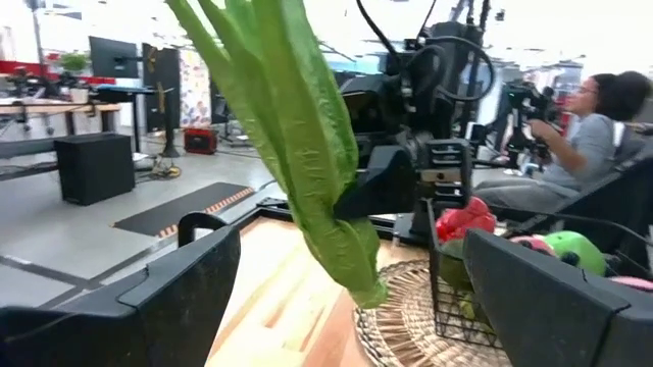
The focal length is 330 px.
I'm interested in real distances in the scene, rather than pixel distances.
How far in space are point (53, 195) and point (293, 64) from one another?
3800 millimetres

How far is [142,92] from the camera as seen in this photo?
377.8cm

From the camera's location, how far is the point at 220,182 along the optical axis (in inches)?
146.19

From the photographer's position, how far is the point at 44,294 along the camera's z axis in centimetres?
168.7

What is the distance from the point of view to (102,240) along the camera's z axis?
7.490ft

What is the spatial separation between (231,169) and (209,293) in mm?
4359

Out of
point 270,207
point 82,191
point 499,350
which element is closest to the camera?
point 499,350

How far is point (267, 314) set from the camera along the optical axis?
1.418 ft

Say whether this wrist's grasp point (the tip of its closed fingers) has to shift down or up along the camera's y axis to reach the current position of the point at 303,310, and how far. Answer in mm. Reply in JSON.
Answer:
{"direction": "down", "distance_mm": 149}

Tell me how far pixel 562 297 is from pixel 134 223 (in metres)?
2.968

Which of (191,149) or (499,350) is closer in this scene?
(499,350)

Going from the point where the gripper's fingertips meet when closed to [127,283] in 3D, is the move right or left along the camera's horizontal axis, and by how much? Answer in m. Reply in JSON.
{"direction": "left", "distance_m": 0.050}

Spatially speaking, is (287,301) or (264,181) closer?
(287,301)

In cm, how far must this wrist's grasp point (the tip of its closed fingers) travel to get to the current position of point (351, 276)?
16.2

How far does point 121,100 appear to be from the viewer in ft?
12.136

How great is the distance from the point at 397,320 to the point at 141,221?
2680 millimetres

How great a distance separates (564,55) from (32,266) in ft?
18.808

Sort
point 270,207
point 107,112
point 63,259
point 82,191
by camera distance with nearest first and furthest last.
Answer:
point 270,207 → point 63,259 → point 82,191 → point 107,112

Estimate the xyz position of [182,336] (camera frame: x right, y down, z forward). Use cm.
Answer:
(-3.2, 3.3, 7.1)

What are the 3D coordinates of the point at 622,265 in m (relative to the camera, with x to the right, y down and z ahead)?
(0.509, 0.137, 0.565)

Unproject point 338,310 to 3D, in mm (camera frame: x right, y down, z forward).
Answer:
(13, 170, 450)

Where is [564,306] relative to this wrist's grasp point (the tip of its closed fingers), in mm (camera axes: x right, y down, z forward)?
(39, 6, -42)

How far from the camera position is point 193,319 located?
7.6cm

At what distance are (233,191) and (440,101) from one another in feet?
10.937

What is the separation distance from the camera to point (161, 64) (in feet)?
12.734

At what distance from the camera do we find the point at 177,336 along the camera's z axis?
69 millimetres
